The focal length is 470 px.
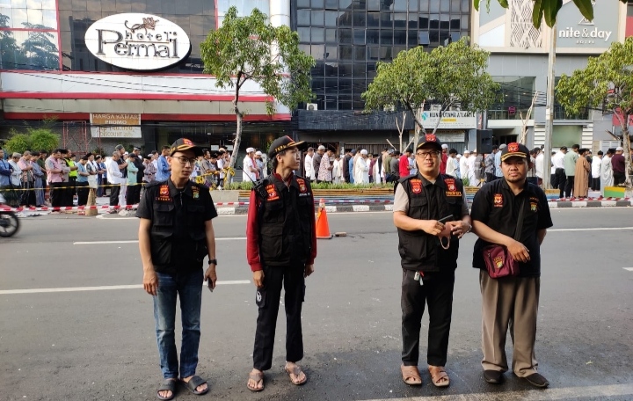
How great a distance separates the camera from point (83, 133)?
87.6 ft

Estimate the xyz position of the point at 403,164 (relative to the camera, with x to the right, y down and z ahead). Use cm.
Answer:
(261, -109, 1412)

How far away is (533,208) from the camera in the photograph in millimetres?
3297

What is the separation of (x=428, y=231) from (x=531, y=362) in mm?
1292

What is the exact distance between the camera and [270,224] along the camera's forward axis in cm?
328

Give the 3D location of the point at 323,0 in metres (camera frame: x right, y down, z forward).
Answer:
(0.48, -12.90, 30.52)

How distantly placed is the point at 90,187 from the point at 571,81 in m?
15.8

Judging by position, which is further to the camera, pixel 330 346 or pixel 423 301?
pixel 330 346

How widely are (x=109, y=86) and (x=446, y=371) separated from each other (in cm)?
2765

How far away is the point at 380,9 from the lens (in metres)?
31.2

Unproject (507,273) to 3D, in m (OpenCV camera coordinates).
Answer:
(1.30, 0.50, 3.22)

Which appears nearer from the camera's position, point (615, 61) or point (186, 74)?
point (615, 61)

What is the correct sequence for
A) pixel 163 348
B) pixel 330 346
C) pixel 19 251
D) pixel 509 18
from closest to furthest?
pixel 163 348, pixel 330 346, pixel 19 251, pixel 509 18

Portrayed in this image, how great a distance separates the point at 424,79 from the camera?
18.2 meters

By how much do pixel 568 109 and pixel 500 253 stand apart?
15781mm

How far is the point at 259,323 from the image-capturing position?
3.37 m

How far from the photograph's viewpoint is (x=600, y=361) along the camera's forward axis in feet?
12.2

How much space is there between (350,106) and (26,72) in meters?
18.8

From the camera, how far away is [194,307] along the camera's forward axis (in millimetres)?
3324

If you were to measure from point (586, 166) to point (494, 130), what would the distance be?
18610 mm

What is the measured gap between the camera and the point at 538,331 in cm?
433

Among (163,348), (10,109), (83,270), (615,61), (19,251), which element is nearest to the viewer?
(163,348)

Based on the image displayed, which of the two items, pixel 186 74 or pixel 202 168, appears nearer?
pixel 202 168
